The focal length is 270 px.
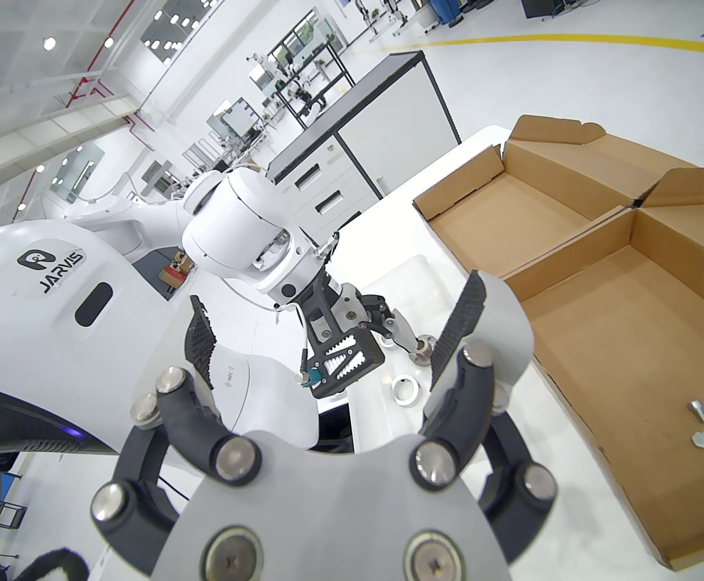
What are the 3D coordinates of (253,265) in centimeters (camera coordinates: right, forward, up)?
(-8.7, 27.4, 1.5)

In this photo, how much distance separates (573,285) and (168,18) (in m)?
7.298

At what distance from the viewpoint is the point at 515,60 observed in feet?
7.432

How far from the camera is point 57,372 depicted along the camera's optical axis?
0.880 feet

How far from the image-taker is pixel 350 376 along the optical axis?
0.677ft

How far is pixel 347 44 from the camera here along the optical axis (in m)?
4.794

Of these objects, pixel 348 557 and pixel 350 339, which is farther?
pixel 350 339

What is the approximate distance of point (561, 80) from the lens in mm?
1717

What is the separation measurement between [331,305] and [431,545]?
24.6 centimetres

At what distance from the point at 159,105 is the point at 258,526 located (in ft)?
24.292

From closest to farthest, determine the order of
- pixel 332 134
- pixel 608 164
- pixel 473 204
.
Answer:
pixel 608 164, pixel 473 204, pixel 332 134

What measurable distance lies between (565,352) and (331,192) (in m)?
0.958

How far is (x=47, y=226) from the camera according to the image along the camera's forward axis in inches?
13.11

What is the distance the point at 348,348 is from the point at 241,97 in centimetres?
662.8

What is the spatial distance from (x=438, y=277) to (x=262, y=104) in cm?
624.2

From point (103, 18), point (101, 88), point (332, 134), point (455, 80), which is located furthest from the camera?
point (101, 88)

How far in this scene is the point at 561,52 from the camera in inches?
74.41

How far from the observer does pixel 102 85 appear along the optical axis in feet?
16.405

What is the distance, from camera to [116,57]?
467.7 centimetres

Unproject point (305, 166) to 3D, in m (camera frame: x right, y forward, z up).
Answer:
(-0.121, 0.999, 0.430)

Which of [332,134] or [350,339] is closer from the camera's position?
[350,339]

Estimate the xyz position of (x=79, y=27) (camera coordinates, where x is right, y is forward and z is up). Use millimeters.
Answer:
(-4015, 3624, 3978)
